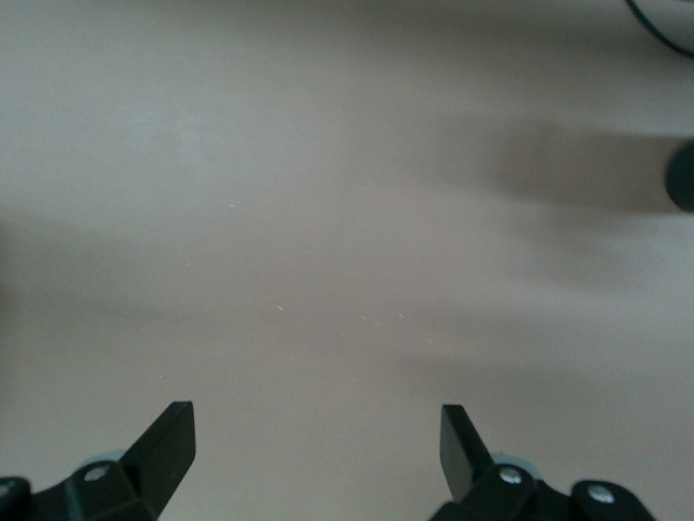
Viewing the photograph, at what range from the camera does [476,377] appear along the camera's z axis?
1.813ft

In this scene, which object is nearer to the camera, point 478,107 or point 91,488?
point 91,488

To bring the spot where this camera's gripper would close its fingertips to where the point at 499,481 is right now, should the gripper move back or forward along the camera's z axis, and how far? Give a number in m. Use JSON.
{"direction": "back", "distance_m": 0.062}

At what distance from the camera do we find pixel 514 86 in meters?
0.51

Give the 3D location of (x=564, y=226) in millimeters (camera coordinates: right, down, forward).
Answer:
(272, -46, 530)

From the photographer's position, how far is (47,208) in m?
0.54

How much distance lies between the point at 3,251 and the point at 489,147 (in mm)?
646

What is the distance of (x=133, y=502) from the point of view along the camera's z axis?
0.09 m

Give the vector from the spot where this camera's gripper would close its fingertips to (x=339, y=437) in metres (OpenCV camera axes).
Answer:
(-0.002, 0.178, 0.402)

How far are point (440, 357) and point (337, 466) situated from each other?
206 millimetres

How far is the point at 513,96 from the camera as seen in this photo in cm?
51.5

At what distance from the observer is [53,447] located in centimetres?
57.7

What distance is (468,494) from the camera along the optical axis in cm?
10.1

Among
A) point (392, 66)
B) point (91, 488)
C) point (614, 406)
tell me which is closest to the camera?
point (91, 488)

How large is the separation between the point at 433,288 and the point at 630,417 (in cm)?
31.8

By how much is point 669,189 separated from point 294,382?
53.8 centimetres

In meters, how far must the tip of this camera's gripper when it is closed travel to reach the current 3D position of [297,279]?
0.39

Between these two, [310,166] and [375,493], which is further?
[375,493]

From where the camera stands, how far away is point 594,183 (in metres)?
0.52

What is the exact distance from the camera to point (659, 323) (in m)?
0.54

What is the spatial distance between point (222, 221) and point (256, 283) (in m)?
0.09

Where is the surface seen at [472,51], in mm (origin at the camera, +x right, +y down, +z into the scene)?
(150, -258, 511)

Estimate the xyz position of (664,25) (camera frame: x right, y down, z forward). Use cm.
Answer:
(37.8, -28.4, 50.1)

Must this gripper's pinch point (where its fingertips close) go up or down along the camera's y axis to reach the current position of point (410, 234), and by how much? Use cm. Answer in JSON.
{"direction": "up", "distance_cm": 9.4}

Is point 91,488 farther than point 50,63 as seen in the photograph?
No

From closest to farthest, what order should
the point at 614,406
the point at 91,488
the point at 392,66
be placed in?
the point at 91,488, the point at 392,66, the point at 614,406
